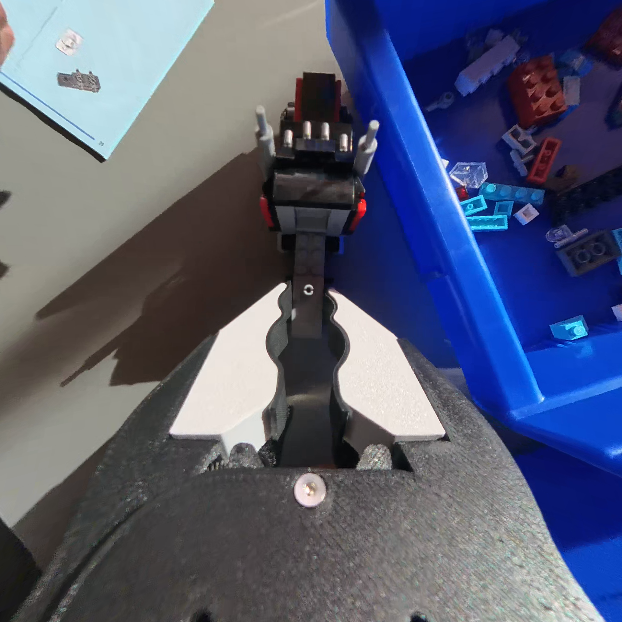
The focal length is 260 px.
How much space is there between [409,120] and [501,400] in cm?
11.7

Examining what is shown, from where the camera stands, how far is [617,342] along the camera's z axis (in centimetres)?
11.8

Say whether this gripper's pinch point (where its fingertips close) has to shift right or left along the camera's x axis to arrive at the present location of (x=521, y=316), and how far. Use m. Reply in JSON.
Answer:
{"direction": "right", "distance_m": 0.118}

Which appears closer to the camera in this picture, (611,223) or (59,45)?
(611,223)

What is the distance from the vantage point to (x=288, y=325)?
5.60 inches

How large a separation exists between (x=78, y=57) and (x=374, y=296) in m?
0.256

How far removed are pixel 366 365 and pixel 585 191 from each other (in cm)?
15.8

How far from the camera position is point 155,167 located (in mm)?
172

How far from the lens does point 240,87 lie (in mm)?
168

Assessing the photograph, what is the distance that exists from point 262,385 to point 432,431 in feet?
0.154

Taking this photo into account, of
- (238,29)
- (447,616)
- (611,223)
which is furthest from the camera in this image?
(238,29)

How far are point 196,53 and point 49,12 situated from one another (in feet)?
0.369

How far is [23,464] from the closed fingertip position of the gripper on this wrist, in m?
0.222

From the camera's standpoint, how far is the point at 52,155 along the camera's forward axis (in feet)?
0.585

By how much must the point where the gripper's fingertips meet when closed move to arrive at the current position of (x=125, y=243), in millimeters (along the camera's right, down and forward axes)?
(-121, -30, 19)

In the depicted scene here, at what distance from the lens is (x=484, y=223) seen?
145 millimetres

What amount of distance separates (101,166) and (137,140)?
0.099 ft

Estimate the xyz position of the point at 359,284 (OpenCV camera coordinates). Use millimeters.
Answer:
(29, -16, 158)

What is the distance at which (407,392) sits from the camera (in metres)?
0.076

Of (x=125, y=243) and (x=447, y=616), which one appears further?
(x=125, y=243)

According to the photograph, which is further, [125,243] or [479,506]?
[125,243]

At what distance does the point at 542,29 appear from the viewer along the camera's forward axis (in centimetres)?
15.0

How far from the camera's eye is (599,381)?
0.318 ft

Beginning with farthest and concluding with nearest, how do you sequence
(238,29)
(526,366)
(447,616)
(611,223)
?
(238,29), (611,223), (526,366), (447,616)

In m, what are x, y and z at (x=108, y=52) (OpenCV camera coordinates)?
(-0.137, -0.174, 0.176)

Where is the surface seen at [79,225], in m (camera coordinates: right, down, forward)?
(-0.155, -0.058, 0.175)

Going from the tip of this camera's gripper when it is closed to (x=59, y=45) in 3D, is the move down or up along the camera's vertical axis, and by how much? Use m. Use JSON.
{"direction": "up", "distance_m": 0.167}
